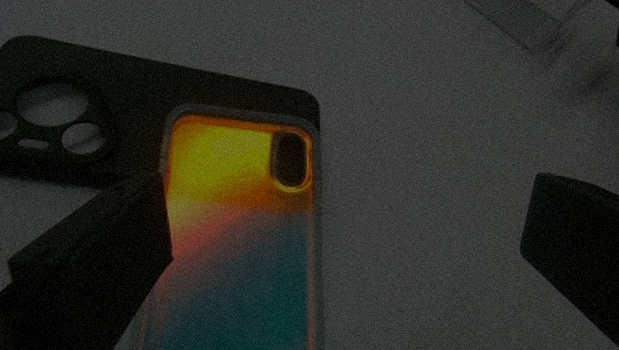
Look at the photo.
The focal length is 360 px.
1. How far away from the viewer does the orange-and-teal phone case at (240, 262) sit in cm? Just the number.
16
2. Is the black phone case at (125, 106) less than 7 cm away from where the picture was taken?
no
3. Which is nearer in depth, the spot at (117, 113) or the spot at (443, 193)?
spot at (117, 113)
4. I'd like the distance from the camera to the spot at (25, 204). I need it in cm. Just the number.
15
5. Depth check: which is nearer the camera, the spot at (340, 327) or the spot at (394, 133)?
spot at (340, 327)
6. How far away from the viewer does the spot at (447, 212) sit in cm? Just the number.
21
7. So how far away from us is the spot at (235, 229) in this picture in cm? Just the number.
17
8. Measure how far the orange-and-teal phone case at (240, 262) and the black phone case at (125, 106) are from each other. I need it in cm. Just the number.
10
